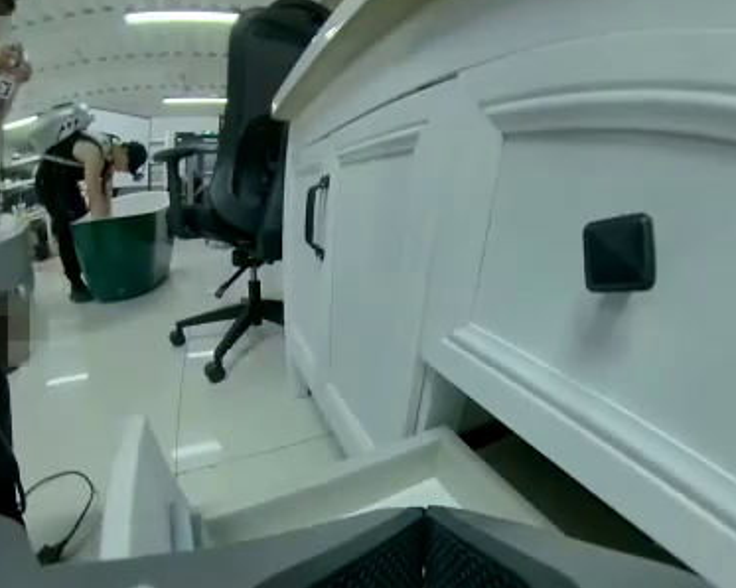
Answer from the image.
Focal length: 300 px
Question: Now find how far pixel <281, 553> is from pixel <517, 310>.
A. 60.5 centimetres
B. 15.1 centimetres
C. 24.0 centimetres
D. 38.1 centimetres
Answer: B

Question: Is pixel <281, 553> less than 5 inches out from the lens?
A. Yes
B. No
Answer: A

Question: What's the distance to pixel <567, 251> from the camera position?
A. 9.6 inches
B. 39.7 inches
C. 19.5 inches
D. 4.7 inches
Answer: D

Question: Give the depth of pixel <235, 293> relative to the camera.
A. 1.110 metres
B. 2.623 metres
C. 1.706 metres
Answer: C

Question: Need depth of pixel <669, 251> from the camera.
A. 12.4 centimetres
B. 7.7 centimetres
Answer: B

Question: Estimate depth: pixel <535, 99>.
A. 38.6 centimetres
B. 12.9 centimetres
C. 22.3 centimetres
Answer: B

